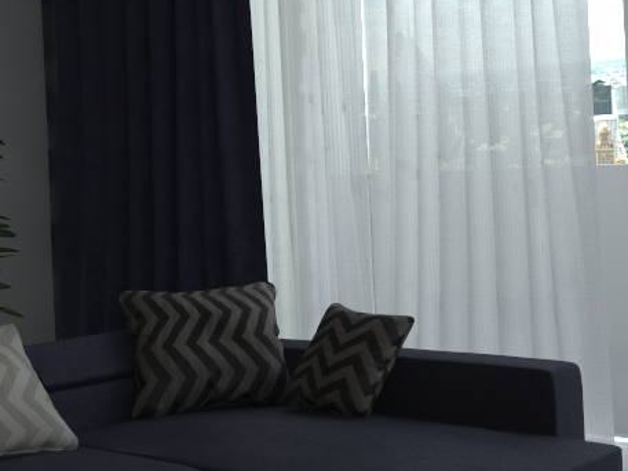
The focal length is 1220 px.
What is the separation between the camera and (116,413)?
4.40m

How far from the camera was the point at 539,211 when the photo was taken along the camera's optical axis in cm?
457

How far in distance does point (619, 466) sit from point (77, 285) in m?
3.65

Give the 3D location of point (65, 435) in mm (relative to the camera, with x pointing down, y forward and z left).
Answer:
(619, 3925, 769)

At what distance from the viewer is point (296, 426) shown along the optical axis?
13.0 feet

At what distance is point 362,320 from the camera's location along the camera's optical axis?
428 cm

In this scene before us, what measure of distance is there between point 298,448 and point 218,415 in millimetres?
626

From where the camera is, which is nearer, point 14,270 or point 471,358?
point 471,358

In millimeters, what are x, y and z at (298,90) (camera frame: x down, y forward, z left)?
(-646, 5391, 70)

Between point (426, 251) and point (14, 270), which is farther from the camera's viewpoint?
point (14, 270)

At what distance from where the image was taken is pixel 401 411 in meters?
4.24

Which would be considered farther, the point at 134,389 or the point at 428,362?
the point at 134,389

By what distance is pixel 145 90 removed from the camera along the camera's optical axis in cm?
603

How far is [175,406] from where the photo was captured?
4382 mm

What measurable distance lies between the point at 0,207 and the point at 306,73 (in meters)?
1.95

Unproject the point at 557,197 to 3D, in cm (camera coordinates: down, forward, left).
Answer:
(-14, 447, -90)

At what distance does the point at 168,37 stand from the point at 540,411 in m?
2.89

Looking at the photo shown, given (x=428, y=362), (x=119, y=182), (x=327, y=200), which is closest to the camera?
(x=428, y=362)

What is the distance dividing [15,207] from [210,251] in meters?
1.30

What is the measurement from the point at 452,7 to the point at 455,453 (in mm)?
1976

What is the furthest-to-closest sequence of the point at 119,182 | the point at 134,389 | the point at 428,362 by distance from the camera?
the point at 119,182 > the point at 134,389 > the point at 428,362

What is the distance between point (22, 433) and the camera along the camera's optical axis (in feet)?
12.5

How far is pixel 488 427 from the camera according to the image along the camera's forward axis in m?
3.98
